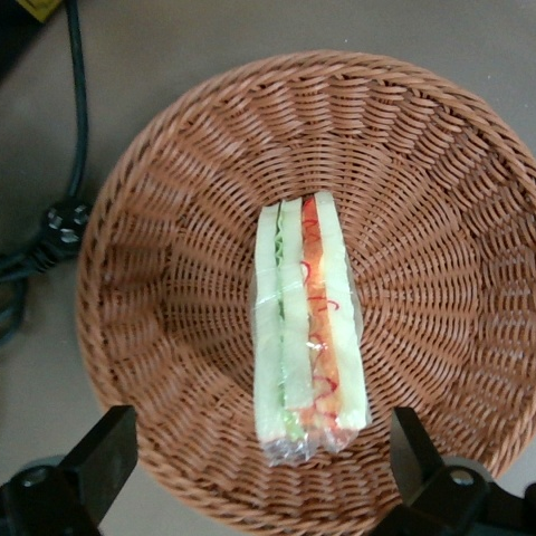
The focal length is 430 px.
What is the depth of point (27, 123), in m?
0.297
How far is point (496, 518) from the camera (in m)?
0.097
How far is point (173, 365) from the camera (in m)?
0.295
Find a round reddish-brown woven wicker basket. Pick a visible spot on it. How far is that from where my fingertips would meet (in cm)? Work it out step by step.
Where the fingertips would meet: pixel (266, 412), depth: about 16.3 cm
Round reddish-brown woven wicker basket: pixel (465, 200), depth: about 28.4 cm
Forward = object depth - fingertip depth = 28.4 - 16.3 = 12.1 cm
Right of the fingertips: about 12.1 cm
Down from the fingertips: about -10.1 cm
Total distance = sqrt(forward^2 + right^2 + down^2) = sqrt(12.1^2 + 12.1^2 + (-10.1)^2) = 19.9 cm
